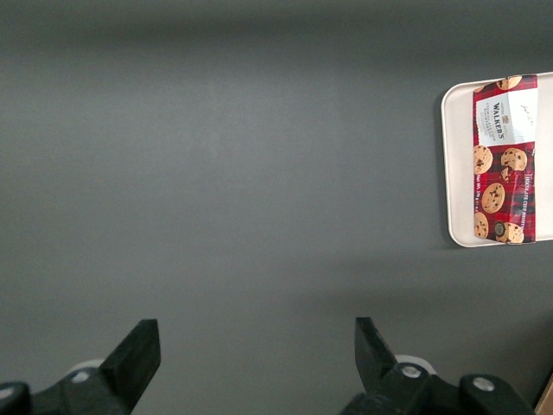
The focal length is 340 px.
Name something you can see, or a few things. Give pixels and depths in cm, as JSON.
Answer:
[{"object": "tray", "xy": [458, 174], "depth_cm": 55.4}, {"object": "box", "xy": [504, 159], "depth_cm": 49.1}]

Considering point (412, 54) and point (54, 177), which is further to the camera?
point (54, 177)

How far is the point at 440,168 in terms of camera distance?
21.88 inches

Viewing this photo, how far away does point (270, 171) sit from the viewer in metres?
0.573

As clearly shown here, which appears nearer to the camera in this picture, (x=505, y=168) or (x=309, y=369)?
(x=505, y=168)

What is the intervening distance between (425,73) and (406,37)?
65mm

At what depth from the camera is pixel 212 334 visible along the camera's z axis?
60.9 centimetres

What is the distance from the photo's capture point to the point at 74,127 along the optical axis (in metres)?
0.587

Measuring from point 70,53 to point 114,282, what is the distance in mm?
408

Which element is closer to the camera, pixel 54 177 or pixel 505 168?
pixel 505 168

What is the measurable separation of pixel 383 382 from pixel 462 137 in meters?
0.551

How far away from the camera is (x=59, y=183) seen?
0.599 meters

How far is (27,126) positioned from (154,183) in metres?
0.250

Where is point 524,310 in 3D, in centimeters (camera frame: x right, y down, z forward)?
(42.0, 16.9, 57.0)

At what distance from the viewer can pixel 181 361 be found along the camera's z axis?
619 mm

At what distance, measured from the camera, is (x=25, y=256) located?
0.616 meters

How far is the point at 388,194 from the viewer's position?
0.565m

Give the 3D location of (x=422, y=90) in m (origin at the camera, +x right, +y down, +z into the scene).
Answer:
(0.234, -0.199, 0.545)
